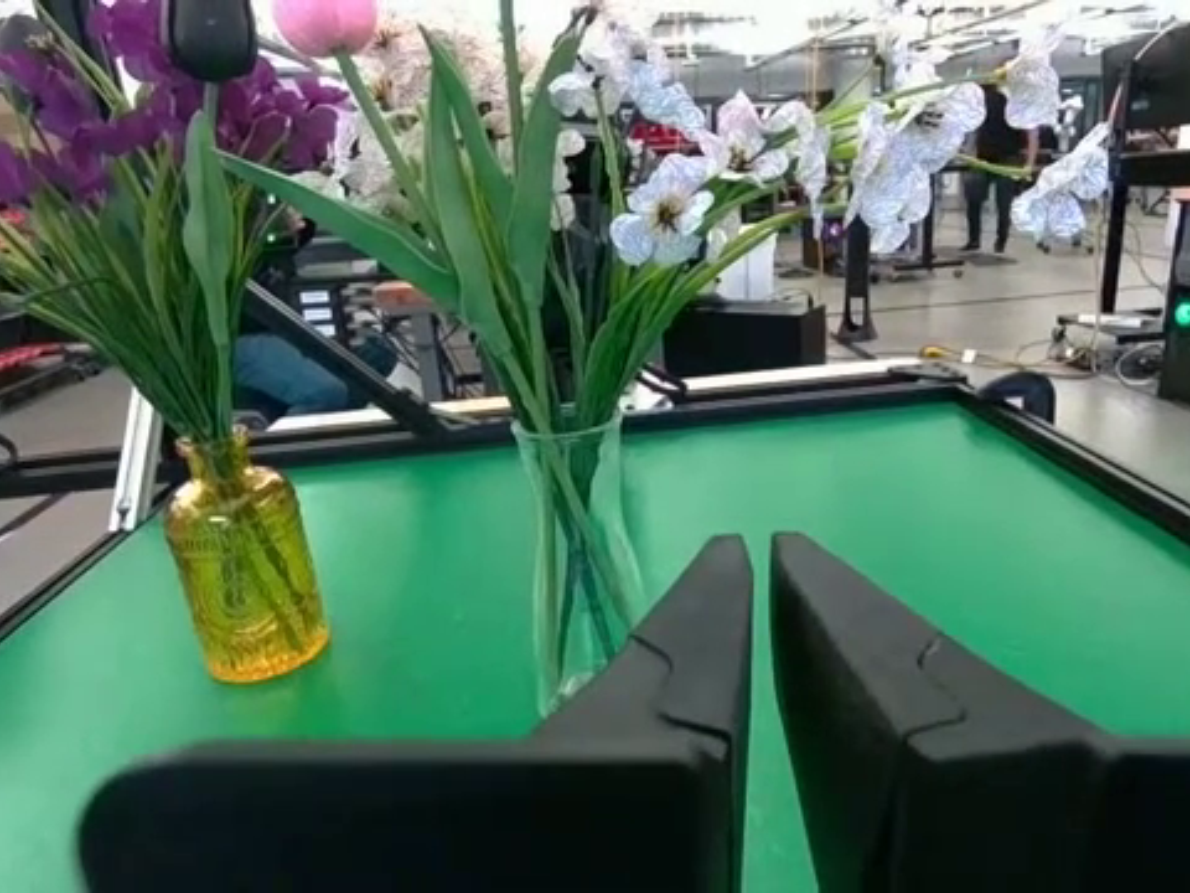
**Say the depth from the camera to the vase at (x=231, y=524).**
0.415 meters

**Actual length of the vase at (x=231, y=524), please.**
0.133 meters

